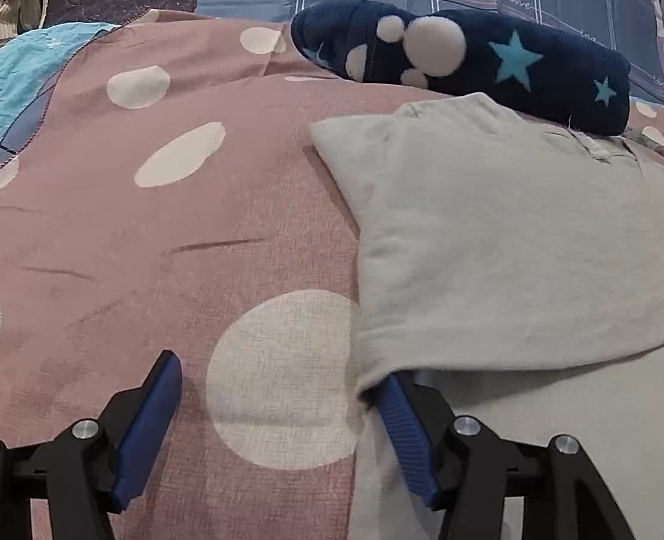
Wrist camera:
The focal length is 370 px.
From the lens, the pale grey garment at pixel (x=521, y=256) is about 15 centimeters away.
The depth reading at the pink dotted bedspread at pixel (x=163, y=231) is 17 centimeters.
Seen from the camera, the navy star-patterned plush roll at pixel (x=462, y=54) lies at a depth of 28 centimeters.
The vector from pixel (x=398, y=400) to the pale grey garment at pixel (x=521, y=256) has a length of 10 centimeters.
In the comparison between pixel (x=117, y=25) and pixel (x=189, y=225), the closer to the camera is pixel (x=189, y=225).
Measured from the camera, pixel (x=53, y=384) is 11 centimeters away.
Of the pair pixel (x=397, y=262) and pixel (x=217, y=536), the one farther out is pixel (x=397, y=262).
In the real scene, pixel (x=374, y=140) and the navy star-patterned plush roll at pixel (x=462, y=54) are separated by 19 centimeters, point to point.
